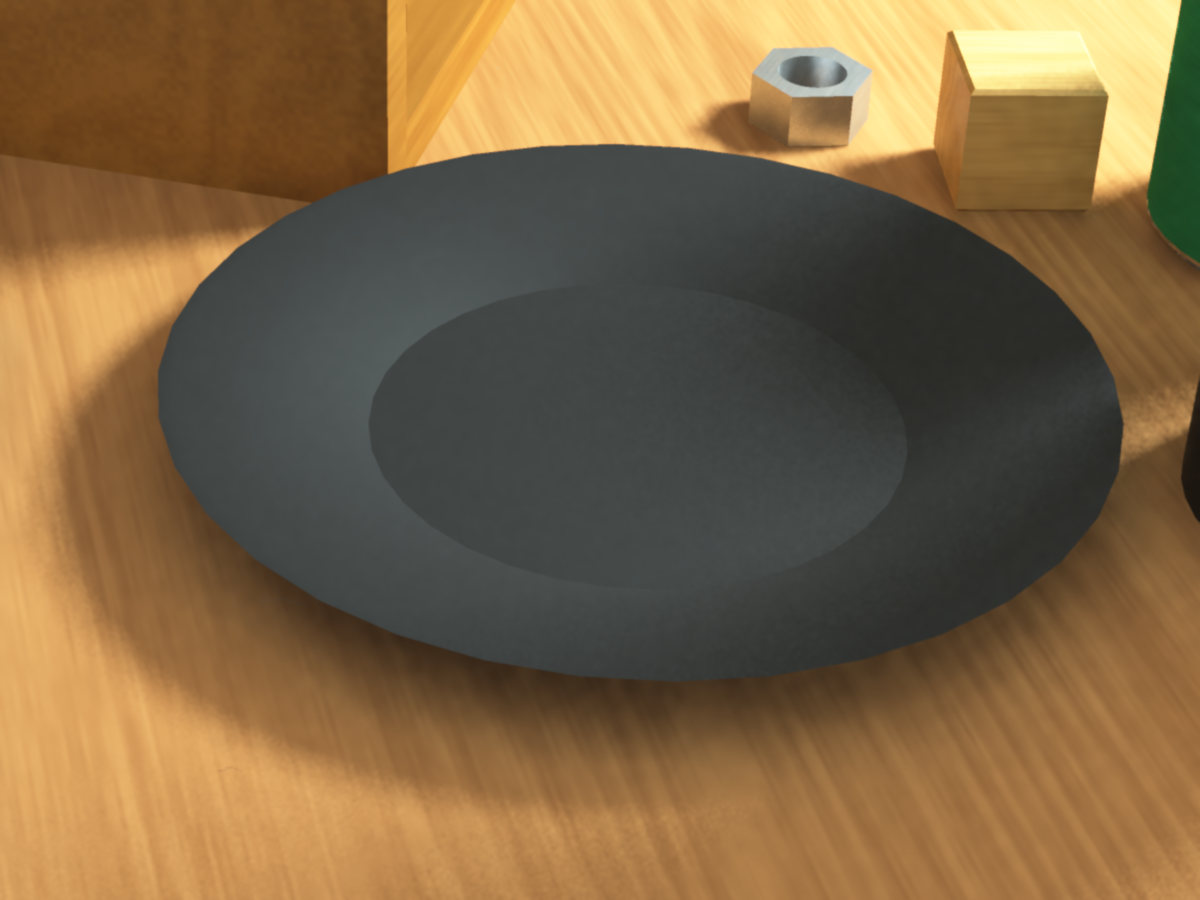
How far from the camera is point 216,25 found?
1.993 ft

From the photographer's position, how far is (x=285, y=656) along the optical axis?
49.4cm

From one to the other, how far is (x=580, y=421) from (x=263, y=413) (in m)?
0.064

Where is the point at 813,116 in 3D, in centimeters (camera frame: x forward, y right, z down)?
(65.4, 5.1, -7.9)

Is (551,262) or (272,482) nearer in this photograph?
(272,482)

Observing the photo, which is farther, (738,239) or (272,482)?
(738,239)

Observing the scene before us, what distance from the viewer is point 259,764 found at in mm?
470

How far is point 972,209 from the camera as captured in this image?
636mm

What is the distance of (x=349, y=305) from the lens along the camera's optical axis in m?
0.573

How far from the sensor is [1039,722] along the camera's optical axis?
487 millimetres

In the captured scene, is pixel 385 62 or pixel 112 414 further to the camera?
pixel 385 62

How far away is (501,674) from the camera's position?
49.2cm

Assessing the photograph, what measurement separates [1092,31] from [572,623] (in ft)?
0.990

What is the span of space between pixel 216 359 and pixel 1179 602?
193 millimetres

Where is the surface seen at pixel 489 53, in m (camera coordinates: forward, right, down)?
(0.693, -0.028, -0.100)

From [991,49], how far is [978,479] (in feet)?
0.476

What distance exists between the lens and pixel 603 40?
2.301 ft
